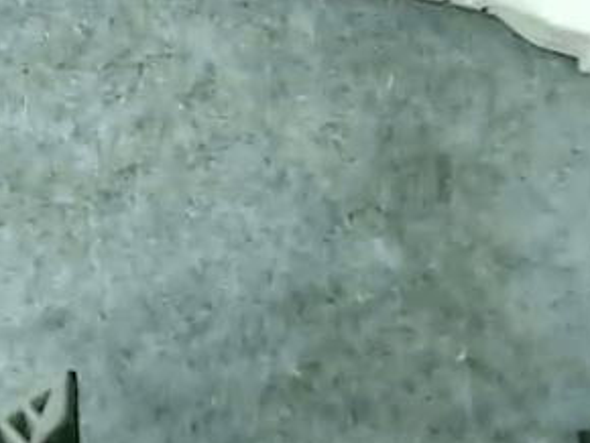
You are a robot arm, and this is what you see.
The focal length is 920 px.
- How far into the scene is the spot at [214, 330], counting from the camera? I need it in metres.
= 0.155
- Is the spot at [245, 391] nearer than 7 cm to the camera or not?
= no
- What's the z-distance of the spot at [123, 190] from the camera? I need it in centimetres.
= 16.1
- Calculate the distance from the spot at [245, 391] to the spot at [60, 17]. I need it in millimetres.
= 78
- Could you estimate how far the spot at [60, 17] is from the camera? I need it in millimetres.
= 171
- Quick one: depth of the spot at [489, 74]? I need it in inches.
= 7.0
